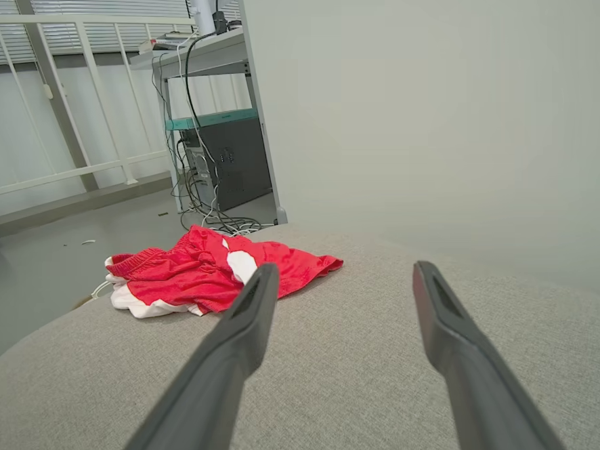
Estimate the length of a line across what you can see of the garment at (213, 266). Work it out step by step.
True span ≈ 24.8 cm
Edges: (114, 288), (297, 249)
Span in pixels = √((297 − 114)² + (288 − 249)²) = 187 px
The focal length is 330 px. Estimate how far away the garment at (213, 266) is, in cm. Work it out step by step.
Distance = focal length × true span ÷ span in pixels = 330 × 24.8 ÷ 187 = 43.8 cm
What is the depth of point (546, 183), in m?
0.573
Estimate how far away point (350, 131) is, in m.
0.806
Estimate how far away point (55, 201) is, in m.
2.043
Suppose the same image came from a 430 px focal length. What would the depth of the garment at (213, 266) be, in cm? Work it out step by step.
Distance = focal length × true span ÷ span in pixels = 430 × 24.8 ÷ 187 = 57.0 cm
